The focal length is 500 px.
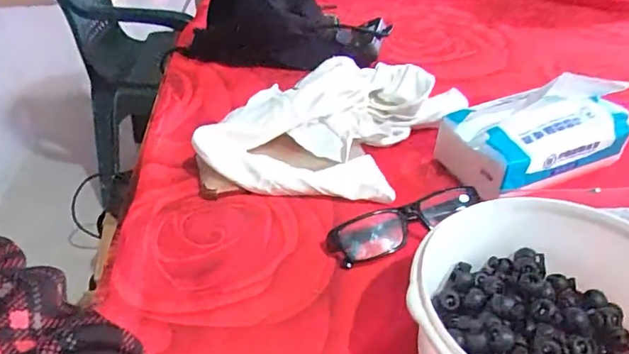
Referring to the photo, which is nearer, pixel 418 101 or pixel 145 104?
pixel 418 101

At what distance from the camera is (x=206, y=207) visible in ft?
1.460

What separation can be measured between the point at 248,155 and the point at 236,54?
30.4cm

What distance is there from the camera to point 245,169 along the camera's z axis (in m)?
0.461

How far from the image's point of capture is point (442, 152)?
1.619ft

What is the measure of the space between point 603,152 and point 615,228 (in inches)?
7.39

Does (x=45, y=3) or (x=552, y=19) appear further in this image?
(x=45, y=3)

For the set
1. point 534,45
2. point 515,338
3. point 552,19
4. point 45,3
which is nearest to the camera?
point 515,338

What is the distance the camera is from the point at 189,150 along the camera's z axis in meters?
0.528

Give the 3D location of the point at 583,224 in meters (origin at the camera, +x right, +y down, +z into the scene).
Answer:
(0.177, 0.031, 0.335)

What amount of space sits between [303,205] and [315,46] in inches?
12.37

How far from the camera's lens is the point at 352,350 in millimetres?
333

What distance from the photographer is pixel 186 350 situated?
1.081ft

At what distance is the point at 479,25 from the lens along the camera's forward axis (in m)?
0.822

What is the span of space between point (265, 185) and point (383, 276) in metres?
0.141

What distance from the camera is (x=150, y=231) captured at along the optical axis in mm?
412

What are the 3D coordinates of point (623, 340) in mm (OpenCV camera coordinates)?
(197, 104, 324)

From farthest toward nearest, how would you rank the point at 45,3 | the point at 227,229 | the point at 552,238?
1. the point at 45,3
2. the point at 227,229
3. the point at 552,238

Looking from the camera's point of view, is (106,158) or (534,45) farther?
(106,158)

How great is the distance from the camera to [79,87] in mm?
2140

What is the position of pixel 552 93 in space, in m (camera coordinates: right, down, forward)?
(0.218, -0.077, 0.468)

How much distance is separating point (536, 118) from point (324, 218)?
21.6cm

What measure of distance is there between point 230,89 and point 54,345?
1.653 feet
